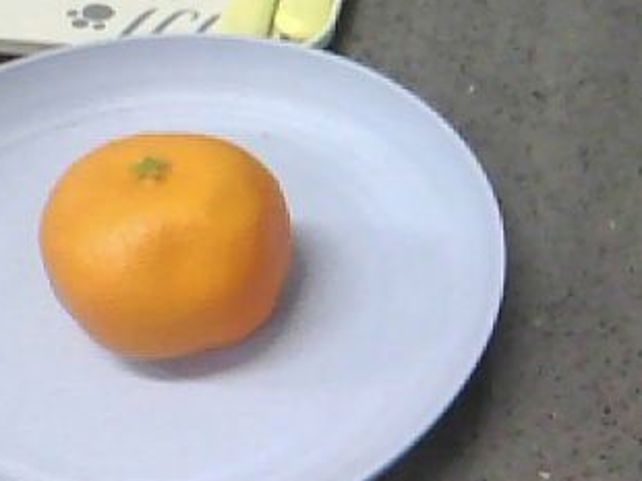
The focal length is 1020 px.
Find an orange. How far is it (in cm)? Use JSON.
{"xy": [164, 237], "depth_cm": 29.8}
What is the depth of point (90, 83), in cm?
39.7
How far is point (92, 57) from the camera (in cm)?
39.4
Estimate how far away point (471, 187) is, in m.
0.349
